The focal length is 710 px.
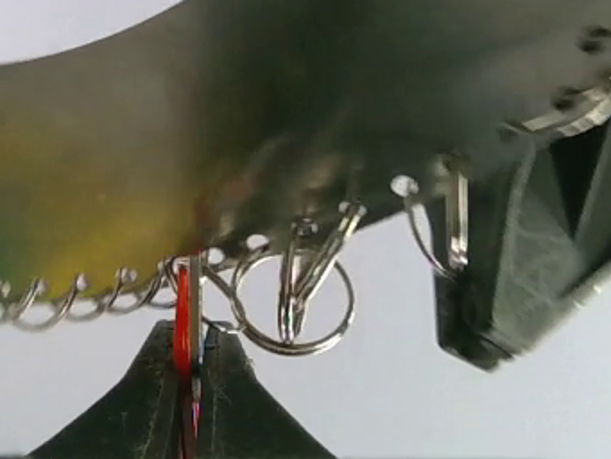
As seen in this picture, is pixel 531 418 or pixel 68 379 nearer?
pixel 68 379

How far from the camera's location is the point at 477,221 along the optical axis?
0.426 feet

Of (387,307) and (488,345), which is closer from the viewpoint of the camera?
(488,345)

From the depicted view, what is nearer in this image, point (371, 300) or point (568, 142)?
point (568, 142)

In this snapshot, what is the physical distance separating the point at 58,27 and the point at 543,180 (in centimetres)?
68.6

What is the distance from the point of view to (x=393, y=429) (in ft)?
2.371

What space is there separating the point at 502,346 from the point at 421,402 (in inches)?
25.09

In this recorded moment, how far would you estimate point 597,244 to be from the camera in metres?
0.145

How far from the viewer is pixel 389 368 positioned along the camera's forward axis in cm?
73.1

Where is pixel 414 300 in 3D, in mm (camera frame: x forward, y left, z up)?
(744, -111, -74)

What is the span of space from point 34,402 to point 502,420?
479mm

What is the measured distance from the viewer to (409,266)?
2.459 ft

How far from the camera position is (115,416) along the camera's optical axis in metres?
0.091

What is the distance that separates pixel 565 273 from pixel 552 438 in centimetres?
70.1

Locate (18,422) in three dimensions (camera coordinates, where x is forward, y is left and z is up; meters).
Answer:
(0.648, 0.276, -0.186)

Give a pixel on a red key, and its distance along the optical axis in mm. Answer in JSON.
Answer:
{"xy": [183, 329], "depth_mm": 121}

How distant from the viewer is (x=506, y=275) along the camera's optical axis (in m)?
0.125

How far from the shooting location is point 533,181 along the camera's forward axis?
0.453ft
